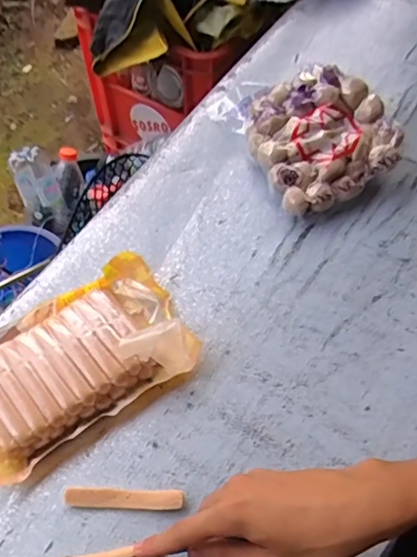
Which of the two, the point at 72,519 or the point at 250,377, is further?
the point at 250,377

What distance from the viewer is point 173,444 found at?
0.448 meters

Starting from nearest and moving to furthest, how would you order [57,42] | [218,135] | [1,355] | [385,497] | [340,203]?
[385,497]
[1,355]
[340,203]
[218,135]
[57,42]

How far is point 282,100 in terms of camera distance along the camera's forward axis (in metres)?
0.612

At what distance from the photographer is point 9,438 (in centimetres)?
43.3

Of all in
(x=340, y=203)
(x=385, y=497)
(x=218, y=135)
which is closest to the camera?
(x=385, y=497)

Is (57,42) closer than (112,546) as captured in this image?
No

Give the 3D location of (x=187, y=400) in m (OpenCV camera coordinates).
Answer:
(-0.019, 0.111, 0.469)

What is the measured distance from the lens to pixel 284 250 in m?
0.558

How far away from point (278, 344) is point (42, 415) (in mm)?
221

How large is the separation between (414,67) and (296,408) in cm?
49.2

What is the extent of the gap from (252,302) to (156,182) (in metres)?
0.186

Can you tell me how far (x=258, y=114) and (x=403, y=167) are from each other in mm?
175

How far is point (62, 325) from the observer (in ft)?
1.619

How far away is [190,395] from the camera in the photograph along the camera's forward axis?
0.471 metres

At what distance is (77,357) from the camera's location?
1.549ft

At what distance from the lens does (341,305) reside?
522 mm

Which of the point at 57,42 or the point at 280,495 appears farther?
the point at 57,42

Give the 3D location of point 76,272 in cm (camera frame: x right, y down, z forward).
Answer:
(-13.5, -0.3, 55.0)

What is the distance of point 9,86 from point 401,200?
6.610 ft

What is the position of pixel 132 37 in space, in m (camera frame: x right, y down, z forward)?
(-0.114, -0.356, 0.851)

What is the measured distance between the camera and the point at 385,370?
0.478m

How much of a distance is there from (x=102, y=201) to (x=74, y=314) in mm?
401
